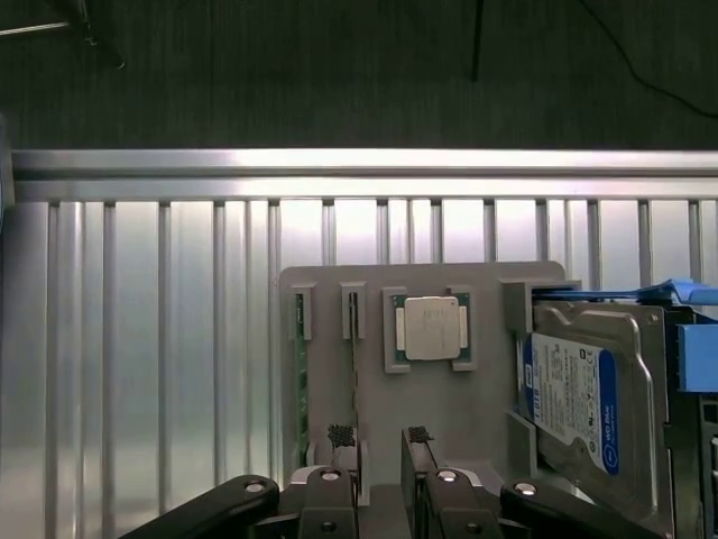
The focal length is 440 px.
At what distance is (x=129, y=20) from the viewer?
1.155 m

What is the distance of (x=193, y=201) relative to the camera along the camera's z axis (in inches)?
12.72

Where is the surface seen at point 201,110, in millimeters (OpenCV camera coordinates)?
(-409, -428, 1148)

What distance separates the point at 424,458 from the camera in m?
0.122

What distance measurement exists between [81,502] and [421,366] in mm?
261

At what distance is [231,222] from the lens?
0.324 meters

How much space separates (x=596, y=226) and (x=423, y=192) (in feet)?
0.445

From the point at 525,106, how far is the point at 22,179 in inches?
47.00

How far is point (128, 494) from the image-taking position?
1.027 ft

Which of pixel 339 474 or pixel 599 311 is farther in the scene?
pixel 599 311

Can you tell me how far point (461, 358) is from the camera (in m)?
0.306

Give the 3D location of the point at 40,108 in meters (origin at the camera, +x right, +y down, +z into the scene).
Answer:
(-0.819, -0.429, 1.127)

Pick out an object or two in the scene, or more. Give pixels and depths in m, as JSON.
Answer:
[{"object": "grey plastic holder tray", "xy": [494, 292], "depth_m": 0.319}, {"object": "ribbed aluminium table slats", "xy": [135, 337], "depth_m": 0.317}, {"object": "square silver CPU chip", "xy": [432, 328], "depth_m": 0.303}, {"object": "ram", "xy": [355, 359], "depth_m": 0.307}]

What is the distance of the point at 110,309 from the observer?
1.041 feet

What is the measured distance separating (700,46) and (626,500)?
5.066 ft

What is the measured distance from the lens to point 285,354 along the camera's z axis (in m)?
0.317

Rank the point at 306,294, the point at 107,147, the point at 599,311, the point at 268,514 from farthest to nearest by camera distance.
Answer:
the point at 107,147, the point at 306,294, the point at 599,311, the point at 268,514

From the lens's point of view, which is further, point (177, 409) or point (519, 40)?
point (519, 40)
